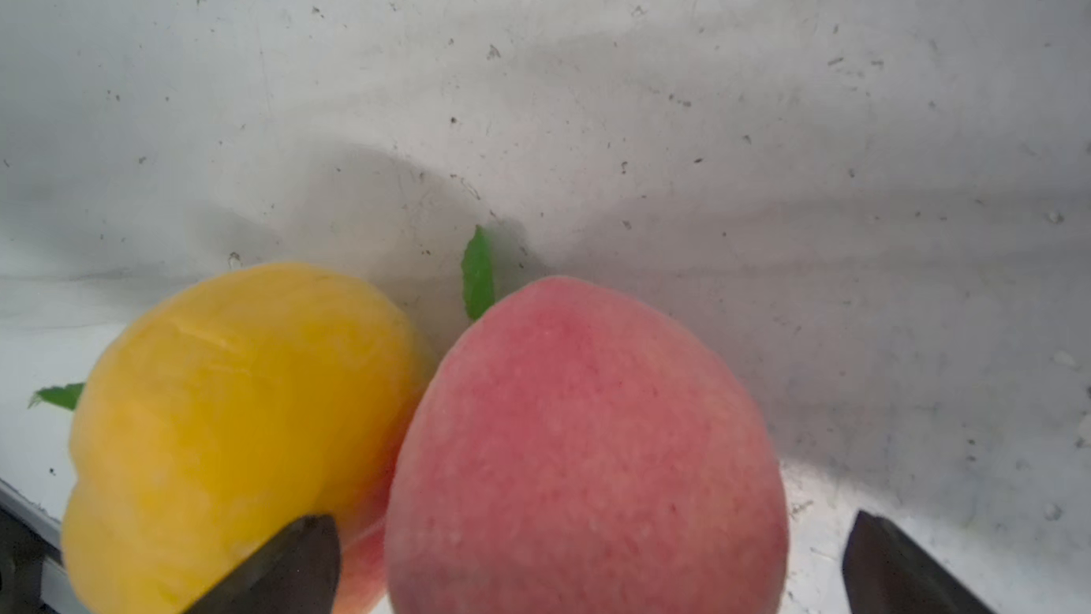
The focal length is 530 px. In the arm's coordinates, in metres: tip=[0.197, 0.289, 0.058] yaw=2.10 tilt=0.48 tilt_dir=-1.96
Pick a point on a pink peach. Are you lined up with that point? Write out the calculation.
Pink peach: at (585, 475)
Spot straight below the gripper: (599, 547)
Error right in the image ≈ 0.003 m
Error up in the image ≈ 0.021 m
Image right, in the arm's axes = (cos(yaw), sin(yaw)) = (cos(2.10), sin(2.10)) = (-0.505, 0.863)
Image up, in the arm's axes = (-sin(yaw), cos(yaw)) = (-0.863, -0.505)
Move = error right × image right + error up × image up = 0.003 × (-0.505, 0.863) + 0.021 × (-0.863, -0.505) = (-0.020, -0.008) m
Goal = tip + move = (0.197, 0.289) + (-0.020, -0.008) = (0.177, 0.281) m
Distance to move = √((-0.020)² + (-0.008)²) = 0.022 m
Lined up (within 0.02 m)? 0.022 ≥ 0.02, so no
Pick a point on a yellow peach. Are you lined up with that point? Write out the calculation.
Yellow peach: at (224, 426)
Spot straight below the gripper: (599, 547)
Error right in the image ≈ -0.064 m
Error up in the image ≈ 0.020 m
Image right, in the arm's axes = (cos(yaw), sin(yaw)) = (cos(2.10), sin(2.10)) = (-0.505, 0.863)
Image up, in the arm's axes = (-sin(yaw), cos(yaw)) = (-0.863, -0.505)
Move = error right × image right + error up × image up = -0.064 × (-0.505, 0.863) + 0.020 × (-0.863, -0.505) = (0.015, -0.065) m
Goal = tip + move = (0.197, 0.289) + (0.015, -0.065) = (0.212, 0.224) m
Distance to move = √(0.015² + (-0.065)²) = 0.067 m
Lined up (within 0.02 m)? 0.067 ≥ 0.02, so no
